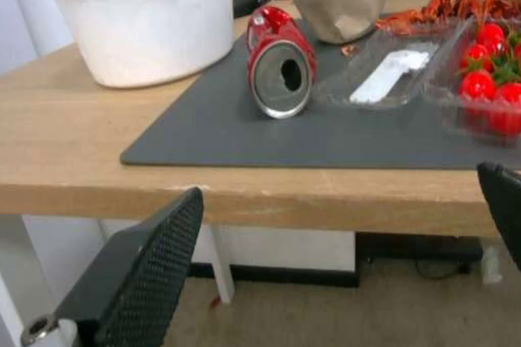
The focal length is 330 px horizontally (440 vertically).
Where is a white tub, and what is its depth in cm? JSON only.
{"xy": [152, 23], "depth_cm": 36.7}
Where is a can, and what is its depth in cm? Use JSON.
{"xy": [282, 56], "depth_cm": 28.2}
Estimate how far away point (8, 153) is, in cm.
31.0
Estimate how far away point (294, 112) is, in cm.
30.2
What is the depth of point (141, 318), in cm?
8.0
